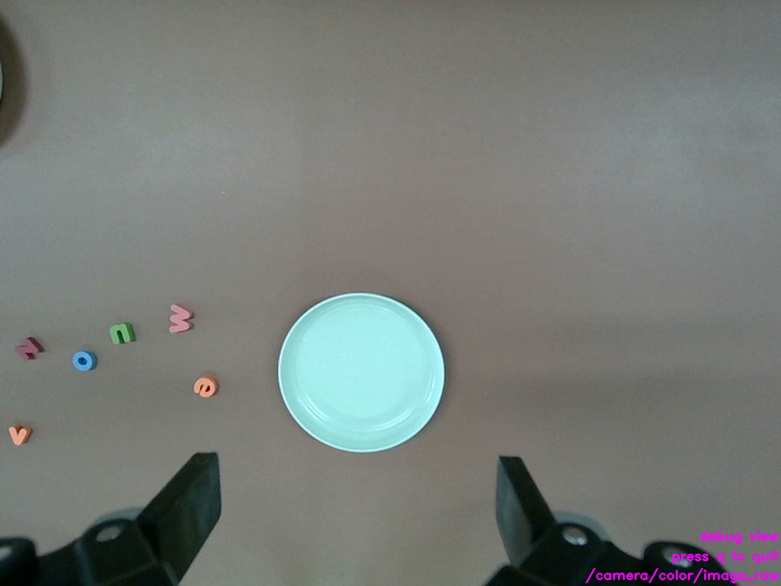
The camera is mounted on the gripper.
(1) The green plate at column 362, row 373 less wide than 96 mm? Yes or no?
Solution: no
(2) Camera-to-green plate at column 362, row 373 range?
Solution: roughly 583 mm
